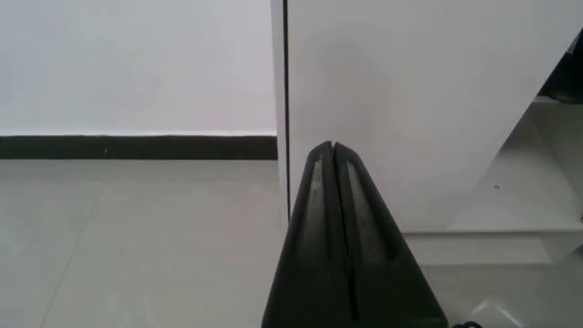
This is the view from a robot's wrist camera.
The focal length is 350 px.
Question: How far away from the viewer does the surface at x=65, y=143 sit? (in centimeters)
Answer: 78.0 centimeters

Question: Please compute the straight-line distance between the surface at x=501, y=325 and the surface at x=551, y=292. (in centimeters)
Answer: 14.0 centimeters

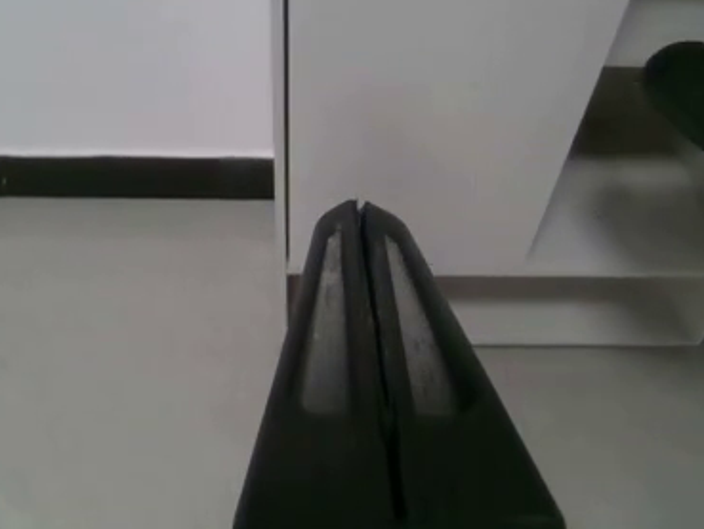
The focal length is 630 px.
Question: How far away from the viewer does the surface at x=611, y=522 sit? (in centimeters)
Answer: 71.8 centimeters

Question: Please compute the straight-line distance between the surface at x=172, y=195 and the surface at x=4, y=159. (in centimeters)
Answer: 24.2 centimeters

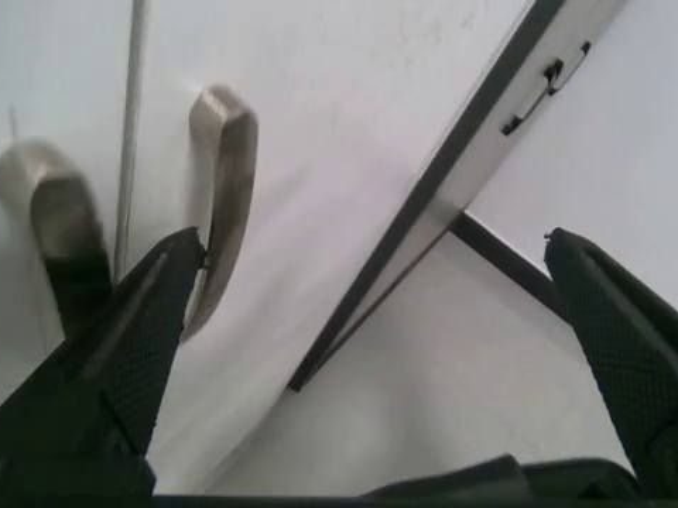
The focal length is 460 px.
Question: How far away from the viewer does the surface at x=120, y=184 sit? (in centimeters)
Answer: 12.0 centimeters

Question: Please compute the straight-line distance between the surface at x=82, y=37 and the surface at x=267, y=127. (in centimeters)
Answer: 9.0 centimeters

